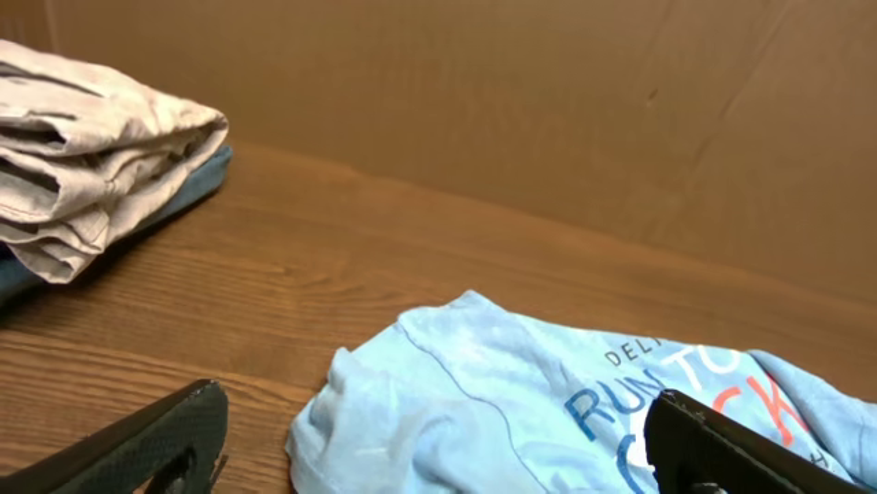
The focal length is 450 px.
how far from the cloth located at (488, 400) are the gripper tips right now
[meters] -> 0.238 meters
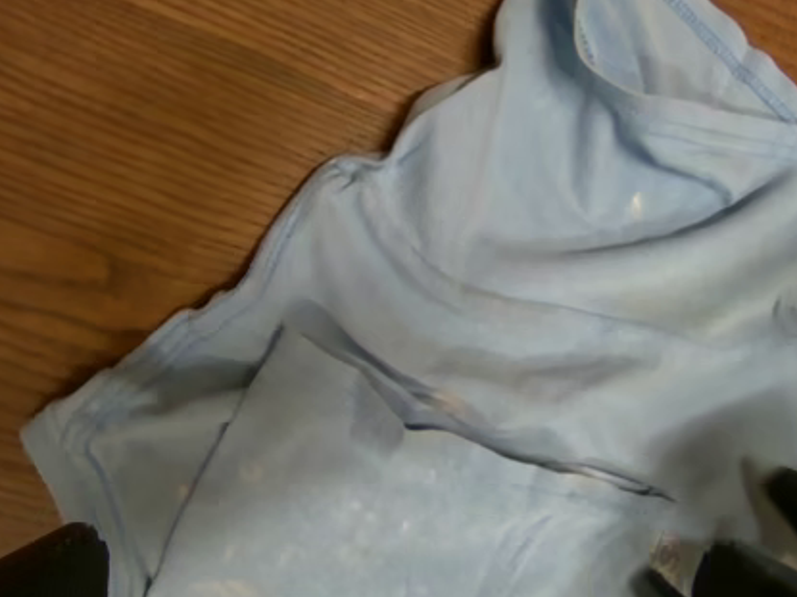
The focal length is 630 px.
how far from the cloth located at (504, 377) are the gripper tips right now
[meters] -> 0.171 meters
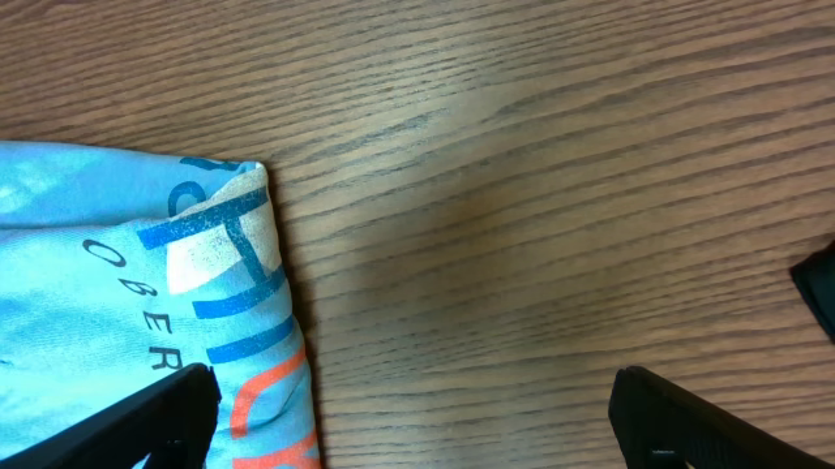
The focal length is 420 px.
how far from the cloth located at (144, 282) are the gripper tips right now
[meters] -> 0.125 meters
